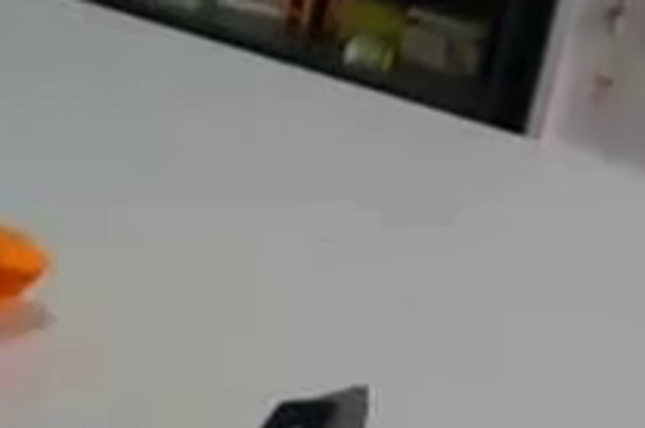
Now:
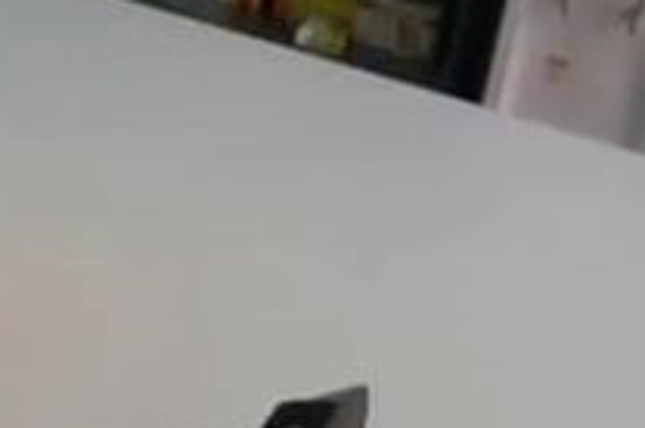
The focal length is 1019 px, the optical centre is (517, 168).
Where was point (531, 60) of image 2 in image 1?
[577, 79]
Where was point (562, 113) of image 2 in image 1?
[608, 132]
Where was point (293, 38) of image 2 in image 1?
[340, 57]
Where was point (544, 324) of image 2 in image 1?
[590, 367]
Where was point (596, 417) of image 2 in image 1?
out of view
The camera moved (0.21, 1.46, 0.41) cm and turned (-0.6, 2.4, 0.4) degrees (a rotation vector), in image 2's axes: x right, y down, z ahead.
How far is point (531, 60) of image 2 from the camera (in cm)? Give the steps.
In image 1: (577, 79)
Lens distortion: small
With the camera's turn undone = (577, 79) rotated by (0.6, -2.4, -0.4) degrees = (534, 68)
Disparity in y = 68 - 60 = 8 px, too small to triangulate
Depth: about 162.7 cm
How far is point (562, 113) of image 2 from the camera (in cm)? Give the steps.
In image 1: (608, 132)
Lens distortion: small
With the camera's turn undone = (608, 132) rotated by (0.6, -2.4, -0.4) degrees = (565, 121)
Disparity in y = 121 - 113 = 8 px, too small to triangulate
Depth: about 166.1 cm
